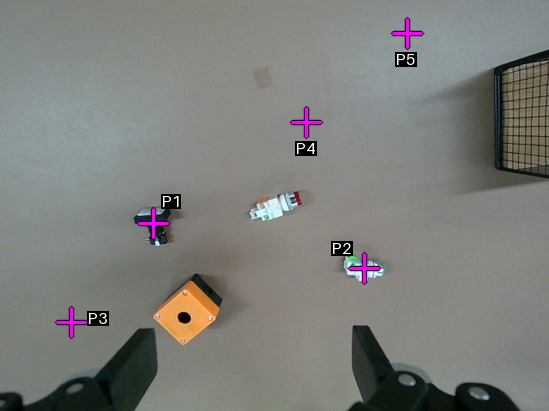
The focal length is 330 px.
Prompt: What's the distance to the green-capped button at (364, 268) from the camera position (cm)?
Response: I'd estimate 54 centimeters.

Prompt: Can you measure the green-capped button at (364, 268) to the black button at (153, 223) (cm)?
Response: It's about 35 centimeters.

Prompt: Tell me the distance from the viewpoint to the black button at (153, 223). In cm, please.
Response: Maybe 53 centimeters.

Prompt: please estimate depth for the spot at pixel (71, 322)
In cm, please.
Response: Close to 62 centimeters.

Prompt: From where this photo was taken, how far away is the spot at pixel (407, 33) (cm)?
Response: Roughly 49 centimeters from the viewpoint.

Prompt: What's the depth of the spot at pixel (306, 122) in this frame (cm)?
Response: About 52 centimeters from the camera.

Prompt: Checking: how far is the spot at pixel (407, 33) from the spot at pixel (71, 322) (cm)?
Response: They're about 76 centimeters apart.

